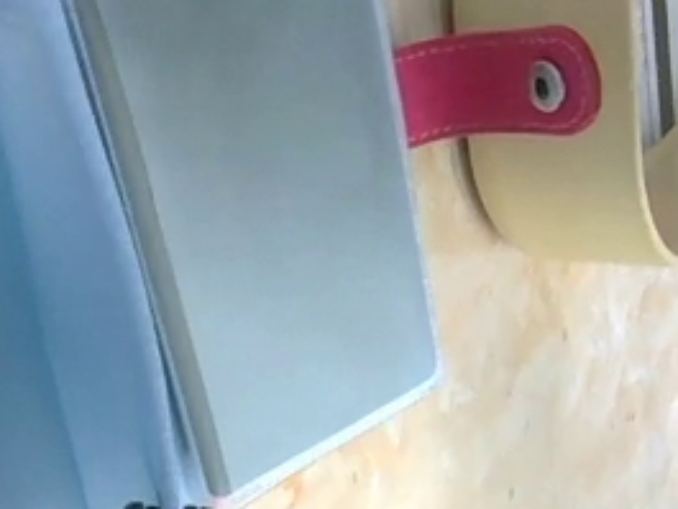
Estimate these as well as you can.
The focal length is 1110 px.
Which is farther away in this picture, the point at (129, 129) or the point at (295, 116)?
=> The point at (295, 116) is farther.
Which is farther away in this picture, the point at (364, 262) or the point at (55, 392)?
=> The point at (364, 262) is farther.
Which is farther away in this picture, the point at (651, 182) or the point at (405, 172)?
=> The point at (651, 182) is farther.
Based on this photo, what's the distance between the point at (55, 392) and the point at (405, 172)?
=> I get 0.081 m.
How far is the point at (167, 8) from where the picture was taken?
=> 0.169 m from the camera.
